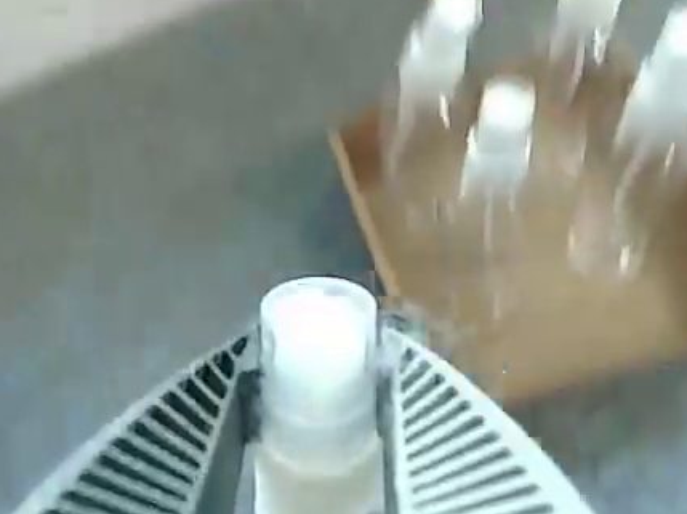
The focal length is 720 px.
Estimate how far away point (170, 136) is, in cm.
44.0
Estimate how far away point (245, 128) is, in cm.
43.3
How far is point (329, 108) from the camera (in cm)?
42.9
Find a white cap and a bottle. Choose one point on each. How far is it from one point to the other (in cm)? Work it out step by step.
White cap: pixel (502, 133), depth ≈ 24.3 cm
Bottle: pixel (420, 133), depth ≈ 30.6 cm
Gap across the image ≈ 1.9 cm
Depth gap = 30.6 - 24.3 = 6.3 cm
Total distance = √(gap across the image² + depth gap²) = √(1.9² + 6.3²) = 6.6 cm
